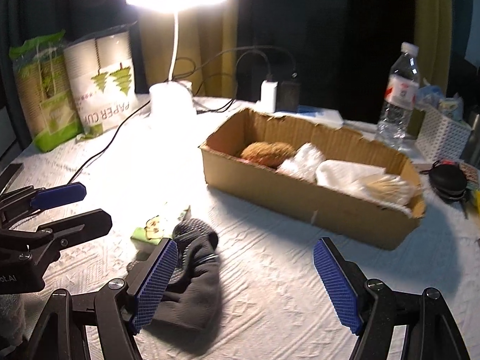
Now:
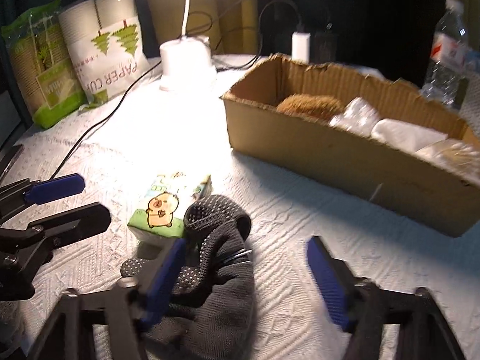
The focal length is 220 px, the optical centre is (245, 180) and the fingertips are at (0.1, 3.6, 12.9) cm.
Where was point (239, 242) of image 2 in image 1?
[210, 250]
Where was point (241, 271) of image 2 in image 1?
[211, 268]
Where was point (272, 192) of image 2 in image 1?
[235, 218]
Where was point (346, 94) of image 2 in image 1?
[300, 139]
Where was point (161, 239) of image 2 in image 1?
[154, 247]
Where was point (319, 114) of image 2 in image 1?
[273, 158]
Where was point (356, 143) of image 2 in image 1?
[294, 183]
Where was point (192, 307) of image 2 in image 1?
[177, 293]
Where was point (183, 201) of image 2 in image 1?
[171, 223]
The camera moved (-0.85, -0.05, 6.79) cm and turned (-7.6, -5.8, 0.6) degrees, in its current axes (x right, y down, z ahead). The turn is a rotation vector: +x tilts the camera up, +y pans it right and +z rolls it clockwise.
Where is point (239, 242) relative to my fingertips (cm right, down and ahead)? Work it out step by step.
Match in image 1: (210, 250)
Lens distortion: small
Corrected for the turn = (210, 250) rotated by (7.6, 5.8, -0.6) degrees = (234, 219)
Parallax in y = 219 − 242 = -23 px
Pixels from centre = 219 − 180 = 39 px
Depth = (focal length × move down − pixels from centre × move ahead) / parallax = (220 × (-0.05) − 39 × 6.79) / (-23) = (-11 − 264.81) / (-23) = -275.81 / (-23) = 12.0 cm
Right of the camera = (x − centre x) × depth / focal length = (239 − 245) × 12.0 / 220 = -0.3 cm
Down from the camera = (y − centre y) × depth / focal length = (242 − 180) × 12.0 / 220 = 3.4 cm
From the fingertips = (right, down, depth) − fingertips = (-0.3, 3.4, 12.0) − (0.1, 3.6, 12.9) = (-0.4, -0.2, -0.9) cm
If I closed now, would that point be between the fingertips? yes
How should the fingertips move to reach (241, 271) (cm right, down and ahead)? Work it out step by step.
Match in image 1: (211, 268)
Lens distortion: small
Corrected for the turn = (211, 268) rotated by (7.6, 5.8, -0.6) degrees = (235, 235)
Parallax in y = 235 − 271 = -36 px
Pixels from centre = 235 − 180 = 55 px
Depth = (focal length × move down − pixels from centre × move ahead) / parallax = (220 × (-0.05) − 55 × 6.79) / (-36) = (-11 − 373.45) / (-36) = -384.45 / (-36) = 10.7 cm
Right of the camera ≈ -0.2 cm
Down from the camera ≈ 4.8 cm
From the fingertips = (right, down, depth) − fingertips = (-0.2, 4.8, 10.7) − (0.1, 3.6, 12.9) = (-0.3, 1.2, -2.2) cm
If I closed now, would that point be between the fingertips? yes
